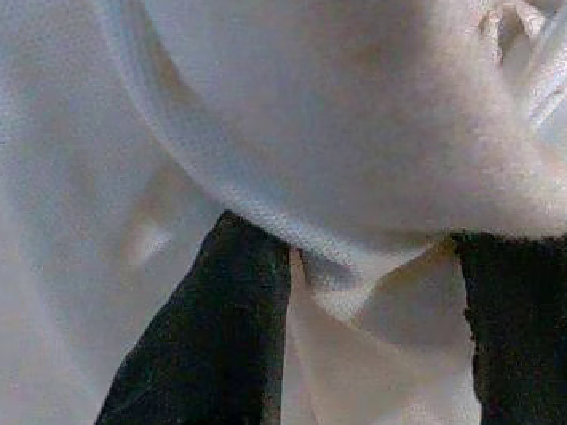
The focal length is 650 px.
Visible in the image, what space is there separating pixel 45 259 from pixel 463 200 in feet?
0.238

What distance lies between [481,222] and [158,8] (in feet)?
0.130

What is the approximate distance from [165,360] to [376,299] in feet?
0.120

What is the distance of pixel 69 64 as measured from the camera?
8.1cm

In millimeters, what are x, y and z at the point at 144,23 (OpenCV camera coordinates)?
(-14, -20, 66)

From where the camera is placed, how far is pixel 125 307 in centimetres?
11.6

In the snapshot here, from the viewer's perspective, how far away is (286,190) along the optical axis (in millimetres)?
73

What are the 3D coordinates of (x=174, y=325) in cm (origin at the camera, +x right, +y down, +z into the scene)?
(-1.1, 1.2, 7.0)

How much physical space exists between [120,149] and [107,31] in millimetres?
25

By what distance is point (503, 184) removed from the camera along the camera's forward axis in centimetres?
6.2

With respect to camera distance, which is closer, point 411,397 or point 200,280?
point 200,280

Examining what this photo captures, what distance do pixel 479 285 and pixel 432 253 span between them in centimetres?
1.3

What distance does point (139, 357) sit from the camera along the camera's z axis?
0.071 meters

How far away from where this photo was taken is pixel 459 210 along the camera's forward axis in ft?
0.215

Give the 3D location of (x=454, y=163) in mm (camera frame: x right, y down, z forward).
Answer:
(17, -5, 61)

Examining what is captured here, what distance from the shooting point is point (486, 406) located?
0.251 feet

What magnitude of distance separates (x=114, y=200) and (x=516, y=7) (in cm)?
6.4

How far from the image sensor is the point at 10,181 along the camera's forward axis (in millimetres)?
95

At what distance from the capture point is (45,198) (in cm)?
9.8
